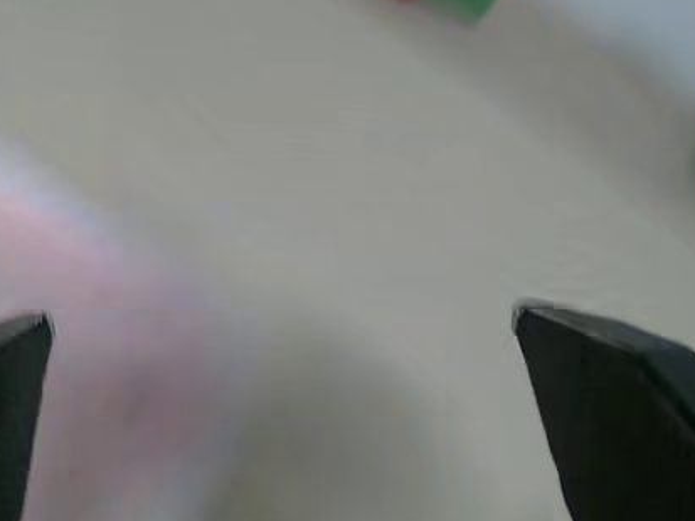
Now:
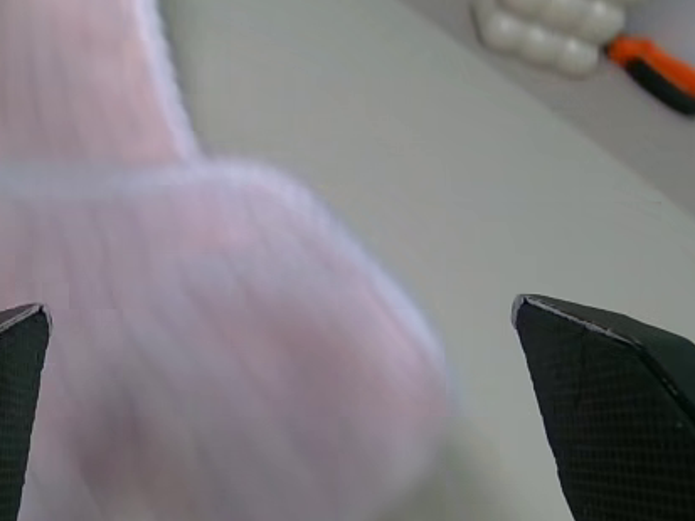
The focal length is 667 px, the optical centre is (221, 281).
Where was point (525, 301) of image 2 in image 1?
on the gripper
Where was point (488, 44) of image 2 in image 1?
out of view
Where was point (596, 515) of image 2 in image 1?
on the gripper
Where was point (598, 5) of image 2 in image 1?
out of view
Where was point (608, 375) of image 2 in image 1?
on the gripper
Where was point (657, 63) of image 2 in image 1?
out of view
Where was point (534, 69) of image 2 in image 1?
out of view
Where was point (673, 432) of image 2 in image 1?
on the gripper
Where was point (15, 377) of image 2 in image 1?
on the gripper
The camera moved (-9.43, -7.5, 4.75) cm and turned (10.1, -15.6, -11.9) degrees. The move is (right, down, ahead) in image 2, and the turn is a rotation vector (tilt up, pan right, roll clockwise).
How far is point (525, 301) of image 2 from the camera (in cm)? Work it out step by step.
Same point in image 1: it moves with the camera, so can't triangulate
Depth ≈ 10.2 cm
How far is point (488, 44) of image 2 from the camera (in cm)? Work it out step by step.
Same point in image 1: out of view, so can't triangulate
Depth ≈ 45.2 cm
